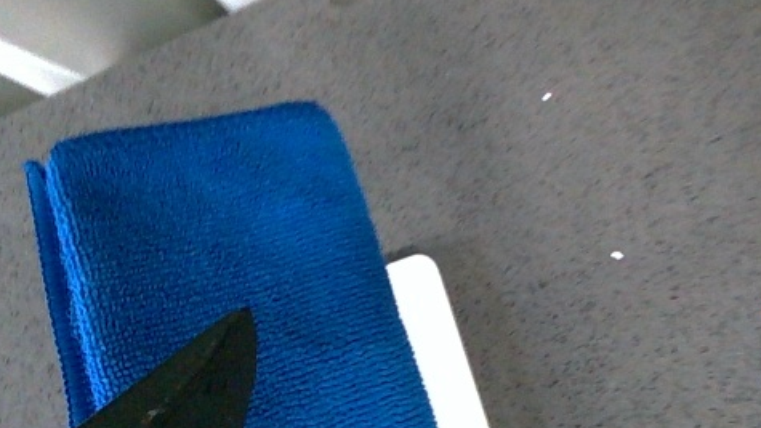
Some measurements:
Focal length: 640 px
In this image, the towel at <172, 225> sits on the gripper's left.
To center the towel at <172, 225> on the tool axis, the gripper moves 3.6 in left and 1.2 in down.
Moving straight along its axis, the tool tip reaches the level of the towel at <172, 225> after 3.3 in.
